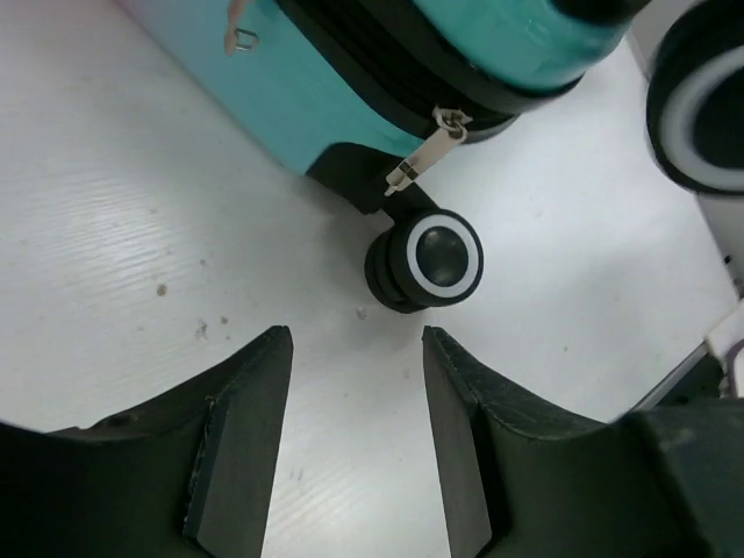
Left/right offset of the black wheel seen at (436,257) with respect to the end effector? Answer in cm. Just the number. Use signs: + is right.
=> 3.9
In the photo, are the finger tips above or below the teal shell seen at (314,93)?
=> below
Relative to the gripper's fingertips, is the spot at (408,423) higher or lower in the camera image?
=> lower
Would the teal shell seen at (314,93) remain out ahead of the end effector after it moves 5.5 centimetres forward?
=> yes
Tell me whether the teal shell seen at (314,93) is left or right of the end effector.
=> left
